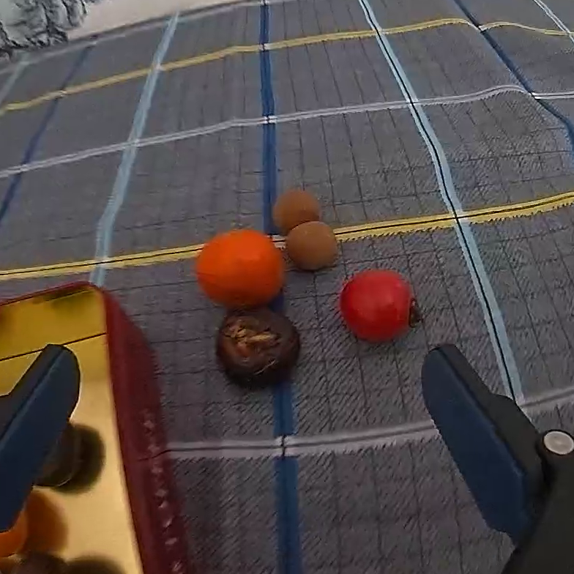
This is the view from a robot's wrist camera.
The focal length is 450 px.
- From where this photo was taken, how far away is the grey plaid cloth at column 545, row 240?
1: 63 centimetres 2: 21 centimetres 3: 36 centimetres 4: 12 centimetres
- 2: 21 centimetres
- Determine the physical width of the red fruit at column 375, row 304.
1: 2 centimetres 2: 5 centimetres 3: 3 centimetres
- 3: 3 centimetres
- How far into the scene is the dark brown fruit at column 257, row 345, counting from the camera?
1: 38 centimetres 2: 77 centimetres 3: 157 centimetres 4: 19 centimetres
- 4: 19 centimetres
